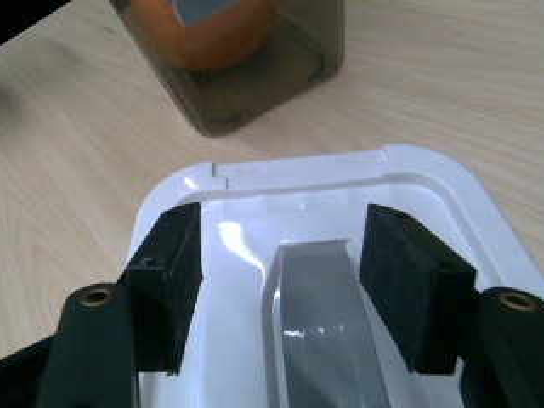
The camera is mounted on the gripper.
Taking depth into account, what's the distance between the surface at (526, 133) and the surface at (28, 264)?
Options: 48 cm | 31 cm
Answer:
31 cm
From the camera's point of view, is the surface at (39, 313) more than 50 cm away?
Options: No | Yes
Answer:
No
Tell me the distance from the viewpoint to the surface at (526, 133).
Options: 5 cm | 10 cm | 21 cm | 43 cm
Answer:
21 cm
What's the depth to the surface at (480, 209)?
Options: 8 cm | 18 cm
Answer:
18 cm
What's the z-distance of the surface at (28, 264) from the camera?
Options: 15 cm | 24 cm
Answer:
24 cm
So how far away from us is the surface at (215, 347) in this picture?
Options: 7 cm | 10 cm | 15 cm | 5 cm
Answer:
15 cm
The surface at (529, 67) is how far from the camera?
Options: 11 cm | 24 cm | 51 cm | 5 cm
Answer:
24 cm
